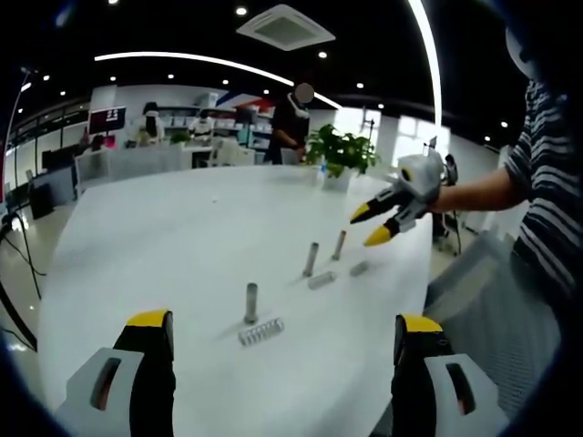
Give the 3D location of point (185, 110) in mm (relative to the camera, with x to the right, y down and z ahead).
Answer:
(-2532, -2816, 3612)

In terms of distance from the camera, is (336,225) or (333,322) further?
(336,225)

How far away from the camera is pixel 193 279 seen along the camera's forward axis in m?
0.253

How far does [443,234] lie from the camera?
100.44 inches

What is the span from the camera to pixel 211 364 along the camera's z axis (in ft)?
0.478

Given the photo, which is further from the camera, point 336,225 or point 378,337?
point 336,225

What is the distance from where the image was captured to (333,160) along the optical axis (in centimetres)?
90.6

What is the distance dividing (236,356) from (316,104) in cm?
627.9

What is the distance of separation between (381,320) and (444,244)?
343.7cm

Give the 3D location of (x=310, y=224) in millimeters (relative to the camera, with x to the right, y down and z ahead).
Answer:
(55, -3, 500)

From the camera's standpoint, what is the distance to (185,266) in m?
0.276

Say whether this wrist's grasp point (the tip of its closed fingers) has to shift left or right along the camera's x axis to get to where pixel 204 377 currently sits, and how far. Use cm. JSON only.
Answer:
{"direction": "left", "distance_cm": 8.5}

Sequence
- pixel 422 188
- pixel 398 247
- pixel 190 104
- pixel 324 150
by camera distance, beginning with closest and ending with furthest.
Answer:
pixel 422 188 → pixel 398 247 → pixel 324 150 → pixel 190 104

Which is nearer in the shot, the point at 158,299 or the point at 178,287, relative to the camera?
the point at 158,299

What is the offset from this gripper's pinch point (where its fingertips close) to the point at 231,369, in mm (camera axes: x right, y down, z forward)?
(-60, 84, 31)

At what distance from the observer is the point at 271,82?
4412mm

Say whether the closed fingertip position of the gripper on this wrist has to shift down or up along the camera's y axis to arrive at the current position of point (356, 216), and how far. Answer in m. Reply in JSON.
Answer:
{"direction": "up", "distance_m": 0.076}

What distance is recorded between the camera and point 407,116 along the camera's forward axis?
3.630 m

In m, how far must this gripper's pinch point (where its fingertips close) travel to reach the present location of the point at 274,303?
0.137

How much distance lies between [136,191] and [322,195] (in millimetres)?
765

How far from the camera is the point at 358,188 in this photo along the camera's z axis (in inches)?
43.19

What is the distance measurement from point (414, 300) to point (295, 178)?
3.012ft

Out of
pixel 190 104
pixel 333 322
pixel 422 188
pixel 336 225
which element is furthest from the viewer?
pixel 190 104

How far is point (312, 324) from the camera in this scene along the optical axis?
21.7 cm

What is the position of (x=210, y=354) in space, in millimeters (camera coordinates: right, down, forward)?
(-81, 134, 156)

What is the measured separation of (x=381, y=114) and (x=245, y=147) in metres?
3.608

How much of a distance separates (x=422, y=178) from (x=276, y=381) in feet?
1.072
